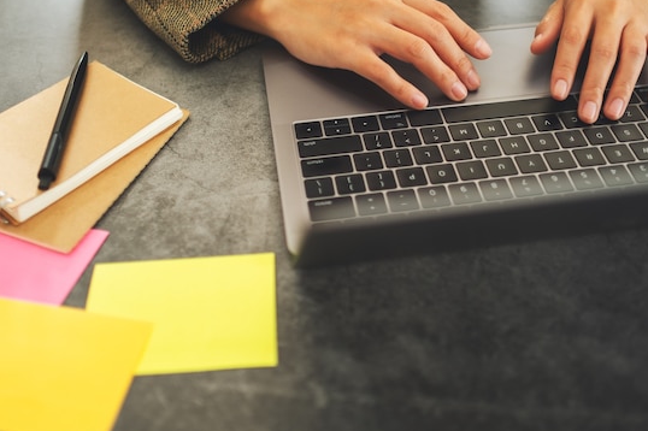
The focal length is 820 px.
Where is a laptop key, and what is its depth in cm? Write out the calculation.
Position in the image: (329, 146)
Endpoints: (298, 149), (363, 145)
Size in the image = sqrt((363 - 298)**2 + (149 - 145)**2) = 65 px
Physical size ~ 3.7 cm
Distance from the camera = focal length * physical size / size in the image = 820 * 3.7 / 65 = 46.7 cm
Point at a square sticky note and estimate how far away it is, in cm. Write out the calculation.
Position in the image: (194, 310)
Endpoints: (90, 293), (276, 324)
Size in the image = sqrt((276 - 90)**2 + (324 - 293)**2) = 189 px
Physical size ~ 9.3 cm
Distance from the camera = focal length * physical size / size in the image = 820 * 9.3 / 189 = 40.3 cm
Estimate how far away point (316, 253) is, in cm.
41.3
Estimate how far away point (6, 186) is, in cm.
43.8
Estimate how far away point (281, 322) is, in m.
0.401
